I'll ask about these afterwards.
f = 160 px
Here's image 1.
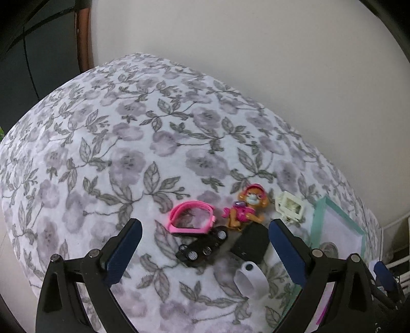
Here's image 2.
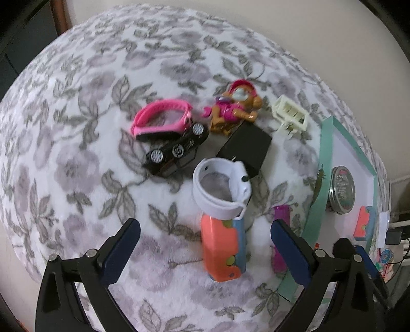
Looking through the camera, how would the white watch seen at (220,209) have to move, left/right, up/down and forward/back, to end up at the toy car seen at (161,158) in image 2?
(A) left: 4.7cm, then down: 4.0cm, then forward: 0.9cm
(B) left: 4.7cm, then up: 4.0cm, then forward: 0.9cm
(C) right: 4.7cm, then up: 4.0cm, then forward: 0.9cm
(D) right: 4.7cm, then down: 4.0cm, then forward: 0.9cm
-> B
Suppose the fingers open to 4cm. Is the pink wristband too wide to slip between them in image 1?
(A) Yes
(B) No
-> A
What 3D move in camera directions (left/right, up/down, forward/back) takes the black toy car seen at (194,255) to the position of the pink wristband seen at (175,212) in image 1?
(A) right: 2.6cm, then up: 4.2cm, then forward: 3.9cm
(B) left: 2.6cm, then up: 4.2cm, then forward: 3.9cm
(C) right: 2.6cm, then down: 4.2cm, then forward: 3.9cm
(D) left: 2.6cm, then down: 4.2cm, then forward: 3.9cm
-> B
